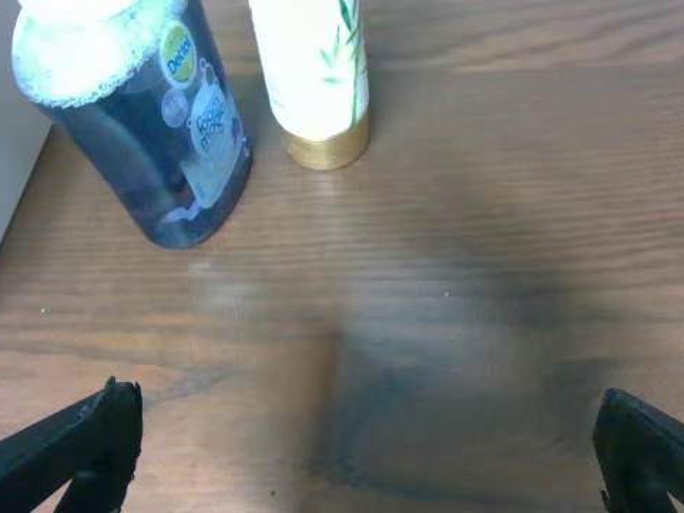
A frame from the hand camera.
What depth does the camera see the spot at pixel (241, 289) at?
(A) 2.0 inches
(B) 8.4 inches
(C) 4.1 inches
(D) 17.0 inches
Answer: (B) 8.4 inches
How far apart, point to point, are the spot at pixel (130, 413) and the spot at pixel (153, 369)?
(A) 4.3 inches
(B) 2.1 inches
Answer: (A) 4.3 inches
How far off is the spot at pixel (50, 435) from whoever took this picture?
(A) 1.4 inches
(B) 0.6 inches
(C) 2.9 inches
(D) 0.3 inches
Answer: (C) 2.9 inches
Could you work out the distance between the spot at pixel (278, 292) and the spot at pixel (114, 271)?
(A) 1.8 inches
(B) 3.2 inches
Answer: (B) 3.2 inches
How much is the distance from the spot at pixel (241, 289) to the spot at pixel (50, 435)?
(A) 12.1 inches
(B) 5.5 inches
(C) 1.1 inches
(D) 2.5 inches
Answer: (B) 5.5 inches
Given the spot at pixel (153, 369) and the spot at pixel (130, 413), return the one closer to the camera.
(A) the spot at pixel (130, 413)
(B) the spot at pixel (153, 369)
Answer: (A) the spot at pixel (130, 413)
